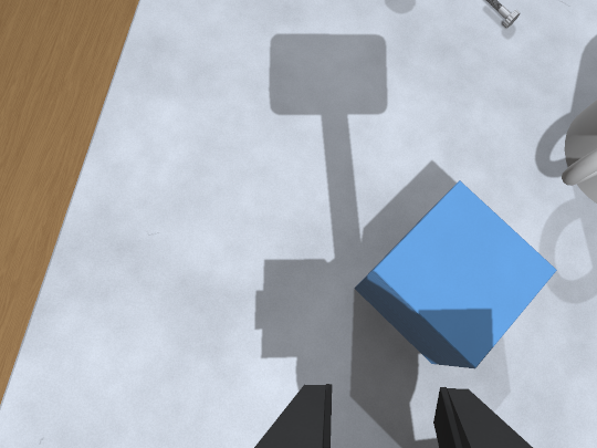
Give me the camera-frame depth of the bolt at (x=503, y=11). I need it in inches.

11.8 in

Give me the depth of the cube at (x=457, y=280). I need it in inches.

7.5 in

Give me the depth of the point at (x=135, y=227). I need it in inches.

10.3 in

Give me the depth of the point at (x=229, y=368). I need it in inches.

9.4 in

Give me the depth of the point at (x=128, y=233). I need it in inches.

10.2 in

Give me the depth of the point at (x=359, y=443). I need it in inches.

9.0 in

